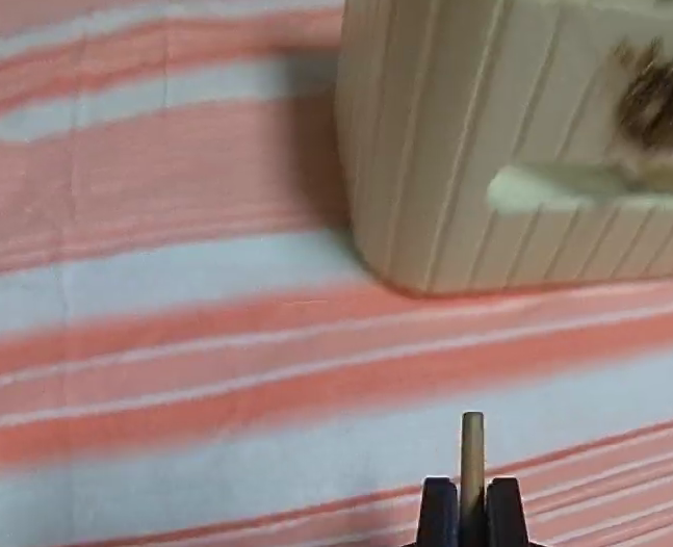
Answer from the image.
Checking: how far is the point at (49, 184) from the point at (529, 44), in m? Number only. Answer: 0.207
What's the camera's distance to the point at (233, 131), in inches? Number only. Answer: 11.0
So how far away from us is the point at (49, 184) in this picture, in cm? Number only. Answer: 26.0
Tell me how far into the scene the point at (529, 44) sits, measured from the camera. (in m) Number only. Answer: 0.147
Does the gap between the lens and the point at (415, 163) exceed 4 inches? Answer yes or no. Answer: yes
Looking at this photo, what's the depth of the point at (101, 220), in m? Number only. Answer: 0.247
